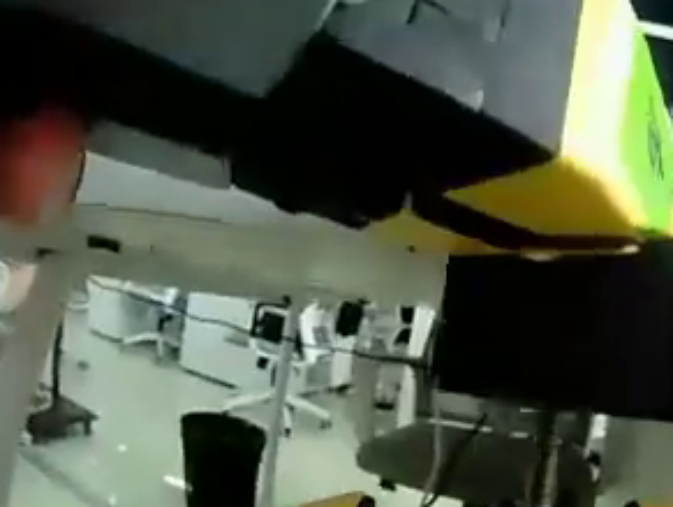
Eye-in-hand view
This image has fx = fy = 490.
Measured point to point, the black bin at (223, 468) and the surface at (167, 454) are 61 centimetres apart.
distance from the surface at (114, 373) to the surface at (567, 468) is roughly 274 centimetres
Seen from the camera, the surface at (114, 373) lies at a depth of 282 centimetres.
